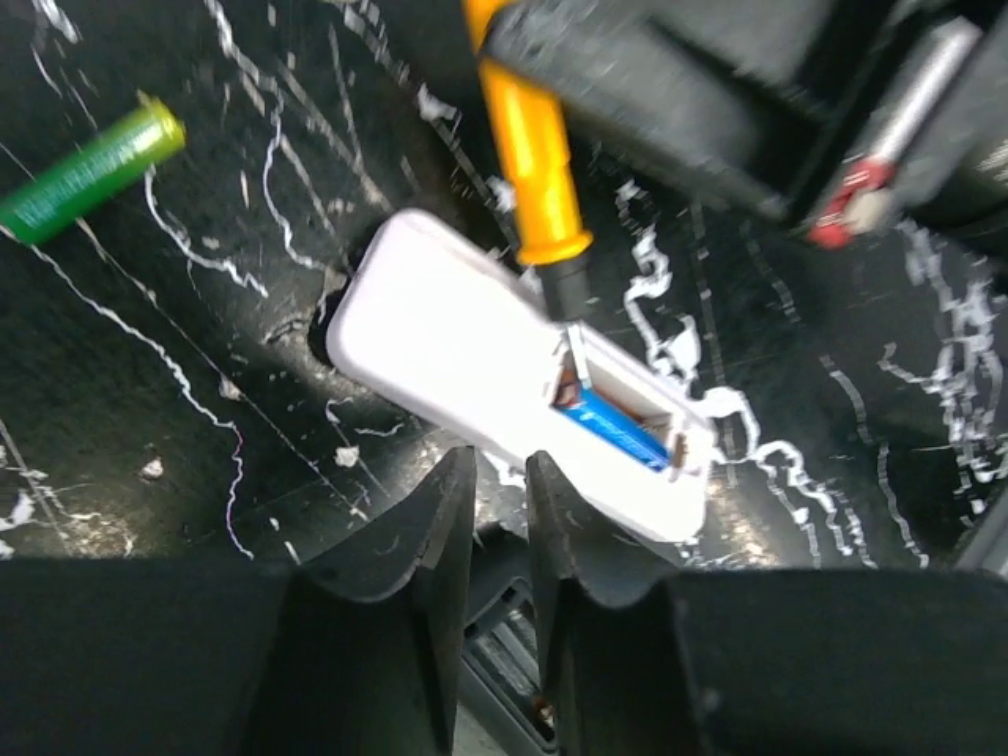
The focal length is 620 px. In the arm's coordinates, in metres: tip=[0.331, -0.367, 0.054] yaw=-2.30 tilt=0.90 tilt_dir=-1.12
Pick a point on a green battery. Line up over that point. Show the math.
Green battery: pixel (148, 134)
Going straight down, the gripper lands at: (440, 439)
Offset right in the picture ≈ -0.074 m
Offset up in the picture ≈ 0.076 m
Picture right, in the arm's axes = (cos(yaw), sin(yaw)) = (cos(-2.30), sin(-2.30)) = (-0.666, -0.746)
Picture up, in the arm's axes = (-sin(yaw), cos(yaw)) = (0.746, -0.666)
Move = offset right × picture right + offset up × picture up = -0.074 × (-0.666, -0.746) + 0.076 × (0.746, -0.666) = (0.106, 0.005) m
New position = tip + move = (0.331, -0.367) + (0.106, 0.005) = (0.437, -0.362) m
Distance to move = √(0.106² + 0.005²) = 0.106 m
Lined up already (within 0.02 m)? 0.106 ≥ 0.02, so no
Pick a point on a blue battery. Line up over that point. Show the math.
Blue battery: pixel (578, 402)
Going straight down, the gripper lands at: (440, 439)
Offset right in the picture ≈ 0.031 m
Offset up in the picture ≈ 0.013 m
Picture right, in the arm's axes = (cos(yaw), sin(yaw)) = (cos(-2.30), sin(-2.30)) = (-0.666, -0.746)
Picture up, in the arm's axes = (-sin(yaw), cos(yaw)) = (0.746, -0.666)
Move = offset right × picture right + offset up × picture up = 0.031 × (-0.666, -0.746) + 0.013 × (0.746, -0.666) = (-0.011, -0.032) m
New position = tip + move = (0.331, -0.367) + (-0.011, -0.032) = (0.320, -0.399) m
Distance to move = √((-0.011)² + (-0.032)²) = 0.034 m
Lined up already (within 0.02 m)? 0.034 ≥ 0.02, so no
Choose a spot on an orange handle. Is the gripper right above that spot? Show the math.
Orange handle: pixel (526, 117)
Going straight down, the gripper lands at: (440, 439)
Offset right in the picture ≈ 0.007 m
Offset up in the picture ≈ 0.084 m
Picture right, in the arm's axes = (cos(yaw), sin(yaw)) = (cos(-2.30), sin(-2.30)) = (-0.666, -0.746)
Picture up, in the arm's axes = (-sin(yaw), cos(yaw)) = (0.746, -0.666)
Move = offset right × picture right + offset up × picture up = 0.007 × (-0.666, -0.746) + 0.084 × (0.746, -0.666) = (0.058, -0.061) m
New position = tip + move = (0.331, -0.367) + (0.058, -0.061) = (0.389, -0.428) m
Distance to move = √(0.058² + (-0.061)²) = 0.084 m
Lined up (within 0.02 m)? 0.084 ≥ 0.02, so no
